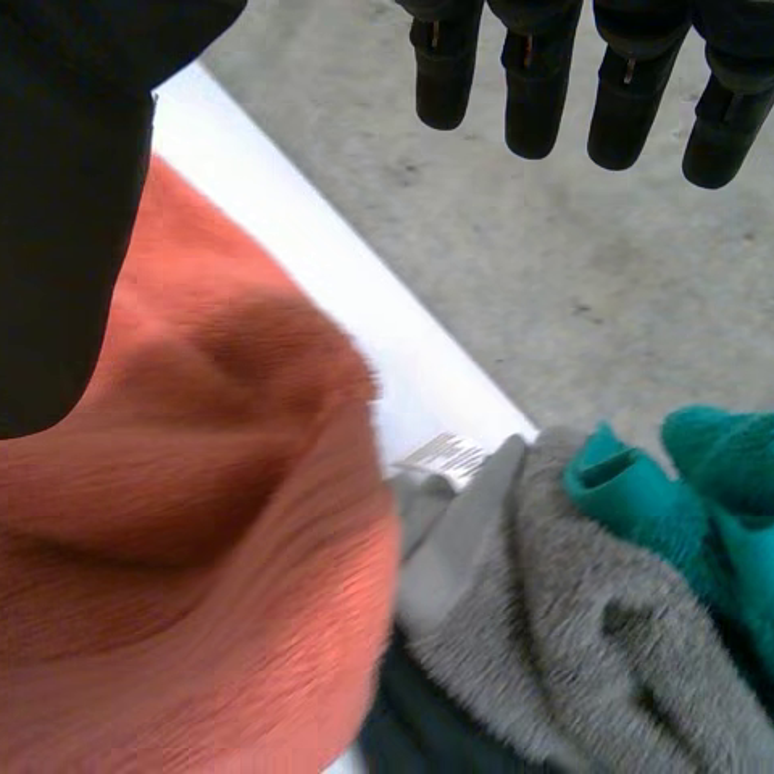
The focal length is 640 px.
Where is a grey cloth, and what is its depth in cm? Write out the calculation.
Position in the image: (573, 644)
Opposite edges: (478, 720), (679, 577)
Size in pixels = √((679 - 478)² + (720 - 577)²) = 247 px
True size ≈ 7.2 cm
Depth = focal length × true size / size in pixels = 640 × 7.2 / 247 = 18.7 cm
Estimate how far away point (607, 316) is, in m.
0.569
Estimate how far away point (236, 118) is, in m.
0.568
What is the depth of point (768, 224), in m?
0.516
